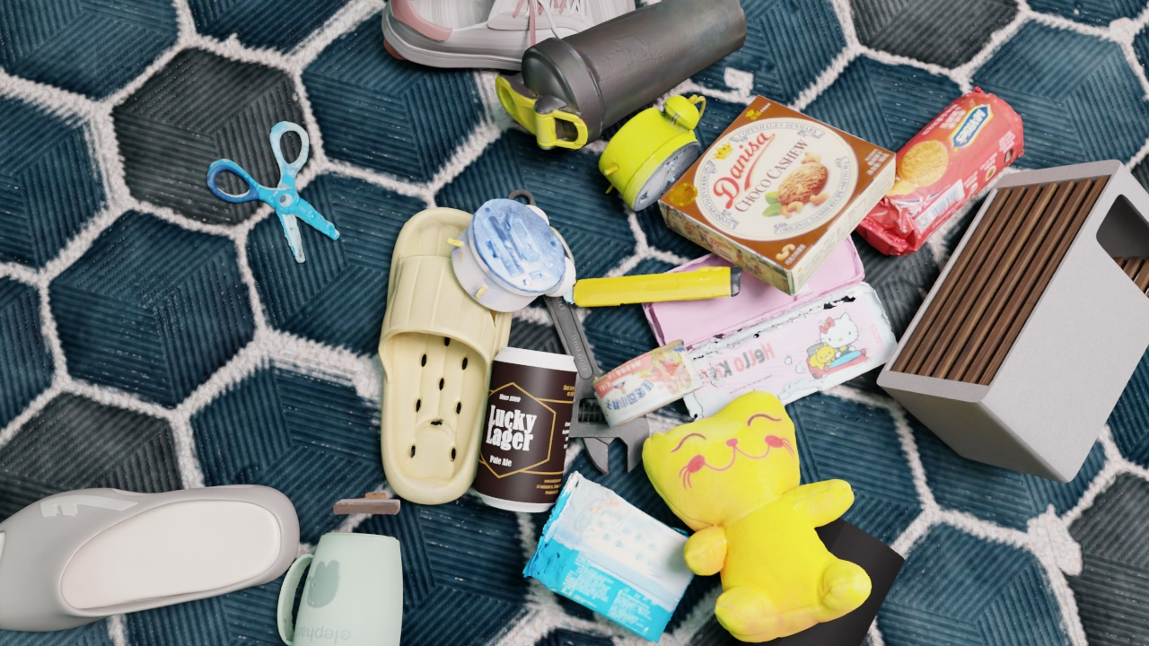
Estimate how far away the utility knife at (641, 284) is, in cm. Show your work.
Edge pixels: (563, 297), (741, 280)
True size across the view ≈ 15.4 cm
Apparent size = √((741 − 563)² + (297 − 280)²) = 179 px
Focal length ≈ 820 px
Distance from the camera = focal length × true size ÷ apparent size = 820 × 15.4 ÷ 179 = 70.5 cm
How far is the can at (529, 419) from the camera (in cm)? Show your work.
Edge pixels: (537, 351), (513, 511)
True size across the view ≈ 13.5 cm
Apparent size = √((537 − 513)² + (511 − 351)²) = 162 px
Distance from the camera = focal length × true size ÷ apparent size = 820 × 13.5 ÷ 162 = 68.3 cm
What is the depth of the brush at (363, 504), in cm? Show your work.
Edge pixels: (334, 503), (400, 503)
True size across the view ≈ 5.1 cm
Apparent size = 400 − 334 = 66 px
Distance from the camera = focal length × true size ÷ apparent size = 820 × 5.1 ÷ 66 = 63.4 cm
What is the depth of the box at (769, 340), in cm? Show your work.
Edge pixels: (683, 397), (893, 330)
True size across the view ≈ 19.6 cm
Apparent size = √((893 − 683)² + (397 − 330)²) = 220 px
Distance from the camera = focal length × true size ÷ apparent size = 820 × 19.6 ÷ 220 = 73.1 cm
